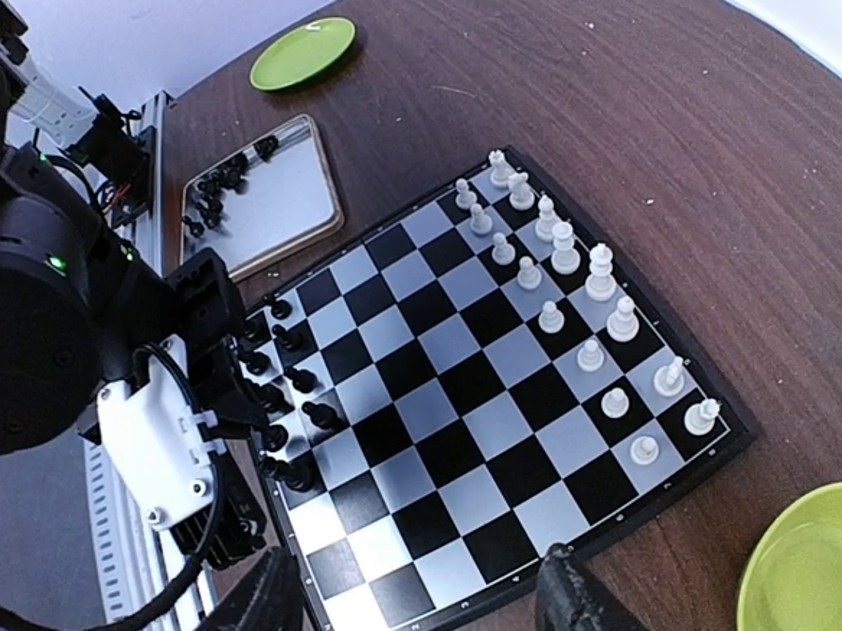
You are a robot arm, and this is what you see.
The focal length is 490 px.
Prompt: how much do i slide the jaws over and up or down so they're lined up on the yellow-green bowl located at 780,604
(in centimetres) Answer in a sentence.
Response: The gripper is lined up with the yellow-green bowl located at 780,604 once it moves 20.3 centimetres right and 13.5 centimetres down.

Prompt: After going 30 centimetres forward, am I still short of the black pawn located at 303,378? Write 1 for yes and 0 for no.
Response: 0

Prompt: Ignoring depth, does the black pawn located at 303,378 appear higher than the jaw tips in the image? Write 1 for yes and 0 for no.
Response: 1.

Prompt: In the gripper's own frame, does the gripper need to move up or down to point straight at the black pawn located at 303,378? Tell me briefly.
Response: Move down.

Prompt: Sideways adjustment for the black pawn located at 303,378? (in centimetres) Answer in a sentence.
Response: The sideways correction needed to align the end effector with the black pawn located at 303,378 is 7.4 centimetres left.

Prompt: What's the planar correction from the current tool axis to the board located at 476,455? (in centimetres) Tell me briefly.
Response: The gripper should go 3.7 centimetres right and 10.0 centimetres down.

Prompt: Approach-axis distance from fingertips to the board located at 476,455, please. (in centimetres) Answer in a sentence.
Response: Along where the gripper points, the separation between its tips and the board located at 476,455 is 15.4 centimetres.

